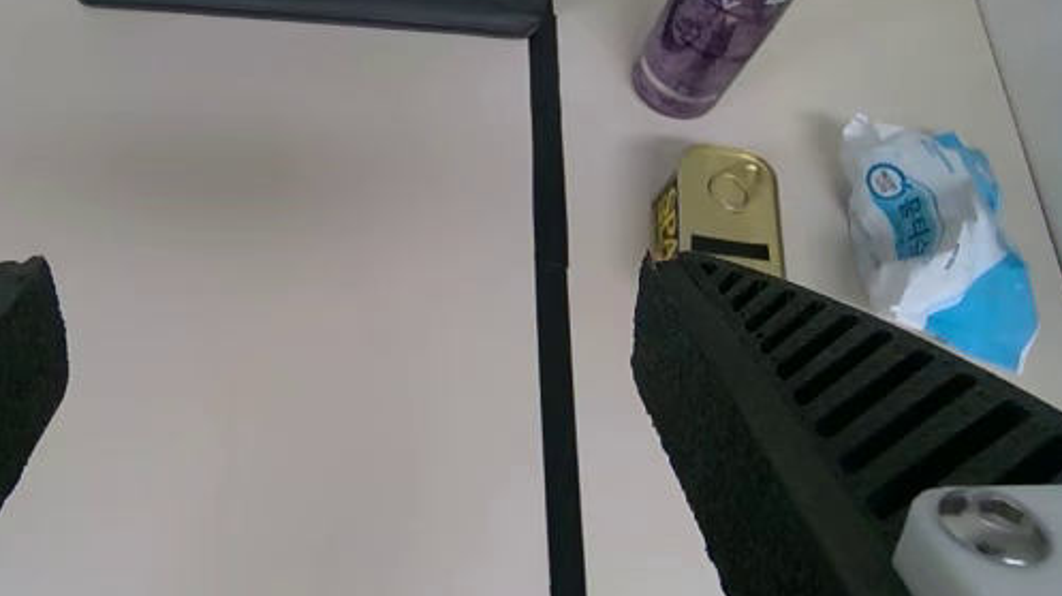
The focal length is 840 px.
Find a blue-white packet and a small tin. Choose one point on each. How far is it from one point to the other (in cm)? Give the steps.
Blue-white packet: pixel (943, 270), depth ≈ 42.2 cm
Small tin: pixel (719, 204), depth ≈ 44.8 cm
Gap in the image plane ≈ 11.1 cm
Depth gap = 44.8 − 42.2 = 2.6 cm
Distance = √(gap in the image plane² + depth gap²) = √(11.1² + 2.6²) = 11.4 cm
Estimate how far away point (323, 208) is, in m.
0.478
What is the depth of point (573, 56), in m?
0.538
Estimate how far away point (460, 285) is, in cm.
46.5
